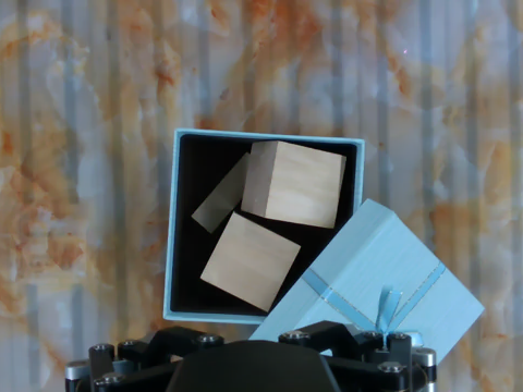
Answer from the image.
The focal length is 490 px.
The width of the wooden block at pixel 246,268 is 5.8 cm.
